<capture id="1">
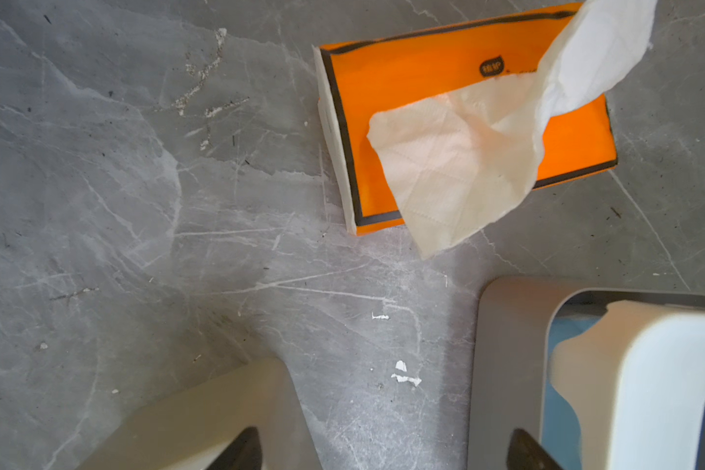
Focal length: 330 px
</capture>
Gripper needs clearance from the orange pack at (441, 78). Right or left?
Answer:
left
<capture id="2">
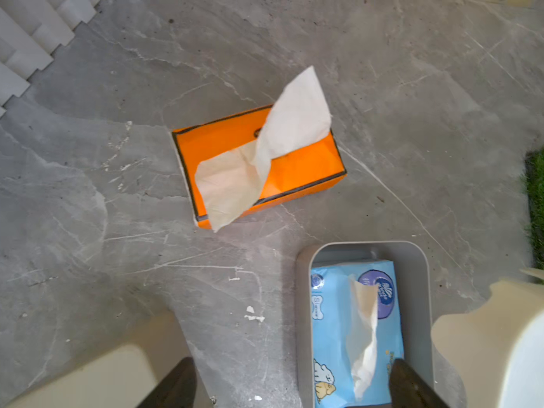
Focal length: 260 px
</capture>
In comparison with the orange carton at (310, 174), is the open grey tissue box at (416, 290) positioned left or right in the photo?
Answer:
right
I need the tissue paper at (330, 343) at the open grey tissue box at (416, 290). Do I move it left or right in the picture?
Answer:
right
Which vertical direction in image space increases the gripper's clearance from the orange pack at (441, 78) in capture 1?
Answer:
down
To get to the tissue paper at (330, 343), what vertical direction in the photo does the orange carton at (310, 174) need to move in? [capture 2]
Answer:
down
